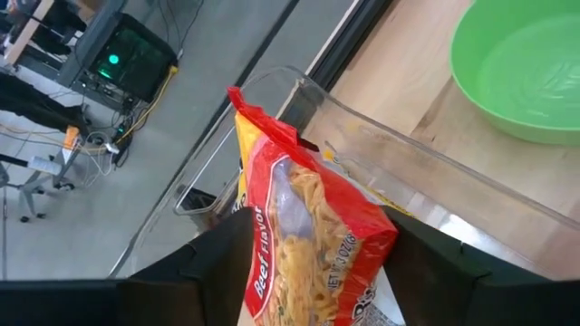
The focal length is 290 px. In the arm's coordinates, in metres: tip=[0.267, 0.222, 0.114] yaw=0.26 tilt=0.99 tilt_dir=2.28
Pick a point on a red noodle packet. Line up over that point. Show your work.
Red noodle packet: pixel (312, 225)
Where the gripper would land: (318, 216)
Offset right in the picture ~ 0.007 m (measured in the arm's xy plane; from this camera angle, the point appears left of the landing spot)
Offset up in the picture ~ -0.009 m
Picture right, in the arm's axes = (cos(yaw), sin(yaw)) = (cos(0.26), sin(0.26)) = (0.966, 0.257)
Picture up, in the arm's axes = (-sin(yaw), cos(yaw)) = (-0.257, 0.966)
Move = offset right * picture right + offset up * picture up = 0.007 * (0.966, 0.257) + (-0.009) * (-0.257, 0.966) = (0.009, -0.007) m
New position = tip + move = (0.267, 0.222) + (0.009, -0.007) = (0.276, 0.215) m
Length of the move = sqrt(0.009**2 + (-0.007)**2) = 0.011 m
Lined up to begin with (within 0.02 m)? 0.011 < 0.02, so yes
